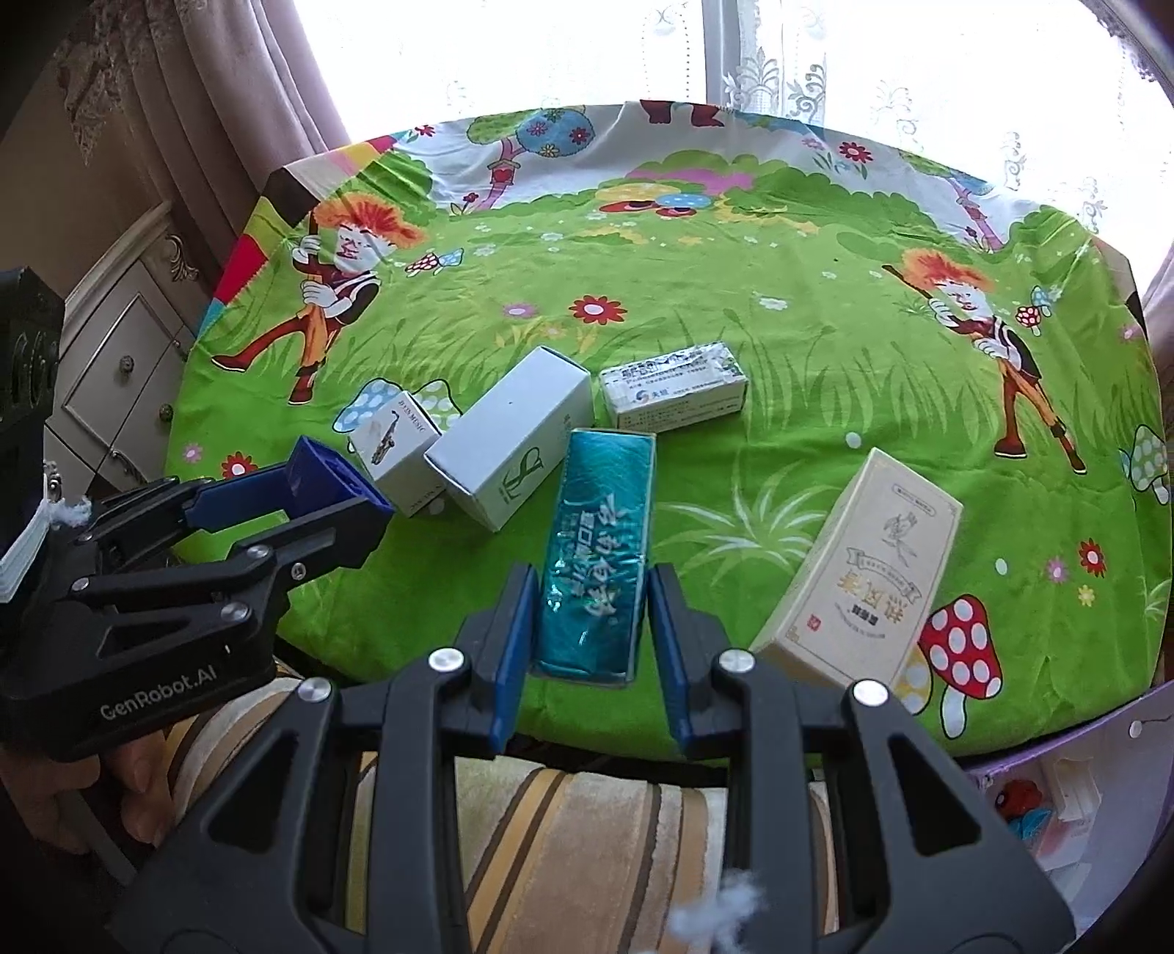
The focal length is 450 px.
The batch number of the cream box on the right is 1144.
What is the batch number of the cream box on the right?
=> 1144
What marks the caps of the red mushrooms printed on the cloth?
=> White spots
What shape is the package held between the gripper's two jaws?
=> A long rectangular box
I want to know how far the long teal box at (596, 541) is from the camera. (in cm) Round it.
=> 11 cm.
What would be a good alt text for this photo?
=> A gripper holds a shiny package over a table with a cartoon-print cloth and several small boxes.
